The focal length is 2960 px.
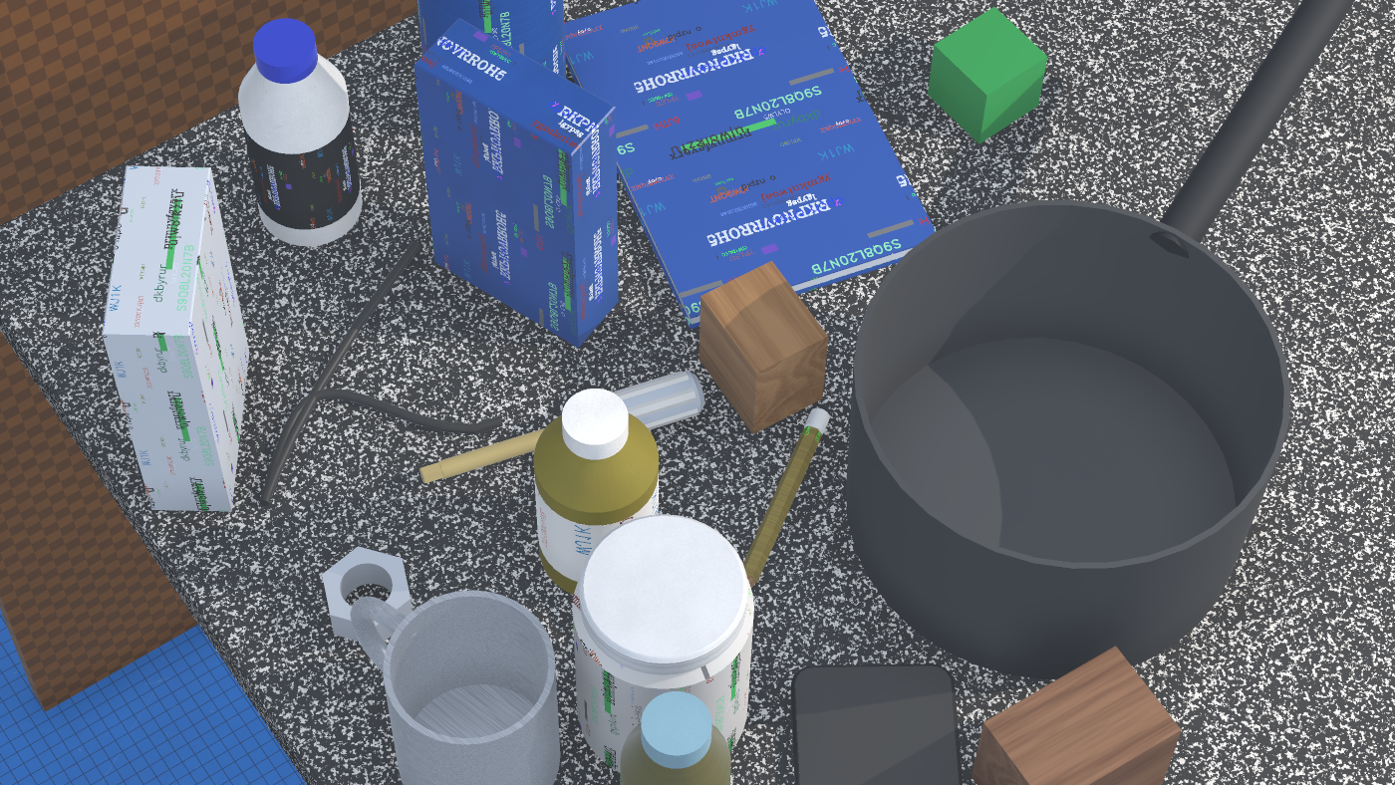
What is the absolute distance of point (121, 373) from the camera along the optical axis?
1338mm

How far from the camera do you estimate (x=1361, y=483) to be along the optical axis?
1462 mm

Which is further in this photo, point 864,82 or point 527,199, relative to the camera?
point 864,82

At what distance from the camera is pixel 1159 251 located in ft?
4.645

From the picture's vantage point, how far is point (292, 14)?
1.879m

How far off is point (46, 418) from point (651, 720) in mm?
911

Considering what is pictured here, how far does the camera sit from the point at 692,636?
50.14 inches

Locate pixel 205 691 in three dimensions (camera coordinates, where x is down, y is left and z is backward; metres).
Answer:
(0.238, 0.390, -2.353)

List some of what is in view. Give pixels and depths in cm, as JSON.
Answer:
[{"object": "block", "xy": [762, 347], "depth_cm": 143.1}, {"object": "box", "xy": [177, 337], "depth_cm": 131.2}]

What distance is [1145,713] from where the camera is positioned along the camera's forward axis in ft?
4.362

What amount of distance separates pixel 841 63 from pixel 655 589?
40.8 centimetres

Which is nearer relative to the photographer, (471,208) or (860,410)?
(860,410)

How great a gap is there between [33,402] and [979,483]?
821mm

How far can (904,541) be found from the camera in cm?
135.8

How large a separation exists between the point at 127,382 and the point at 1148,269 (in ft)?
1.598

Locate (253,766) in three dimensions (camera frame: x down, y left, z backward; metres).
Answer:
(0.293, 0.347, -2.319)

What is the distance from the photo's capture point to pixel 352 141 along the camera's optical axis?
1492mm

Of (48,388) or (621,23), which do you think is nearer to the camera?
(48,388)
